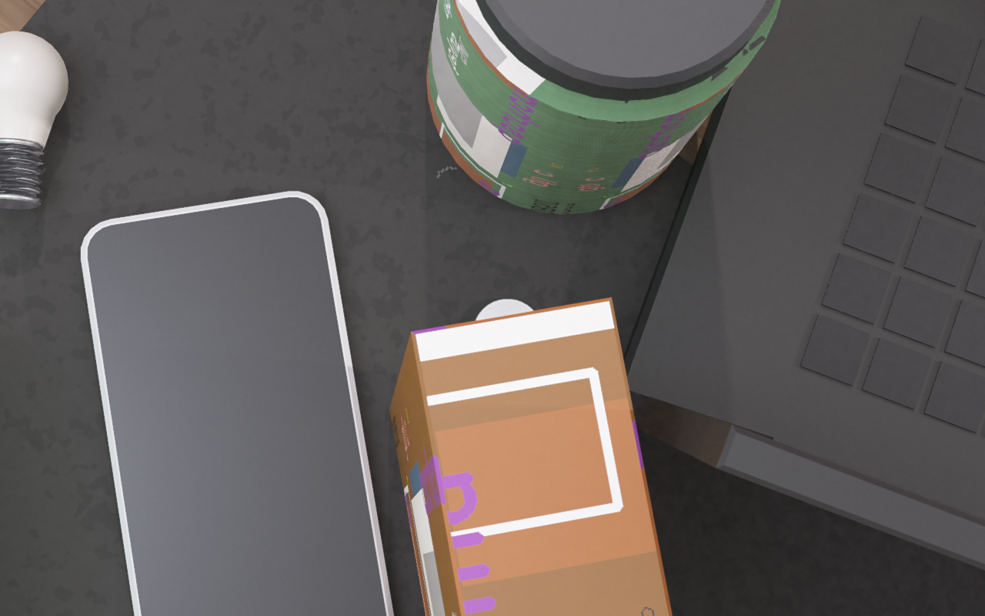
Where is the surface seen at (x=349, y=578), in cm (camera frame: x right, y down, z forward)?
(-4.0, 7.5, 54.2)

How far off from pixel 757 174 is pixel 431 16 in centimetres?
10.6

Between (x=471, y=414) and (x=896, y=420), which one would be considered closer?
(x=471, y=414)

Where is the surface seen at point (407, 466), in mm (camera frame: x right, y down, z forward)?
(-22, 41, 501)

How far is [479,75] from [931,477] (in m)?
0.187

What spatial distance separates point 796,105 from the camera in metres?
0.567

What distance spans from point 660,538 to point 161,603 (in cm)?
14.2

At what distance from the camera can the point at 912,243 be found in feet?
1.846

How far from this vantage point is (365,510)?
54.5cm

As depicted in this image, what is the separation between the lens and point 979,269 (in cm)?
56.3

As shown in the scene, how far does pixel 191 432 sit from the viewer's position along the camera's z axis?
54.4 cm

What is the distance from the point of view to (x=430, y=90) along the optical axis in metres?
0.552

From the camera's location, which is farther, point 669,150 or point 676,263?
point 676,263

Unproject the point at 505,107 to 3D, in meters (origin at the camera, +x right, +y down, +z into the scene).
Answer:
(0.003, -0.048, 0.470)

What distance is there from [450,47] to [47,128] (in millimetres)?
131

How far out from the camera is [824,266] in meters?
0.561

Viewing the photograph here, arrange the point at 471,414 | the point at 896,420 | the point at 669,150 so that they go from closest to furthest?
the point at 471,414 < the point at 669,150 < the point at 896,420

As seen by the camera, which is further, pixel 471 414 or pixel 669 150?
pixel 669 150

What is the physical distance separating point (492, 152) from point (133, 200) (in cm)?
11.2

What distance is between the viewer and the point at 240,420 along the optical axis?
0.546 m

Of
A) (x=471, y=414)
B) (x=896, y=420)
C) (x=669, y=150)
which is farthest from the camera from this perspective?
(x=896, y=420)

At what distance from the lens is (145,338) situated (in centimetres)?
54.7
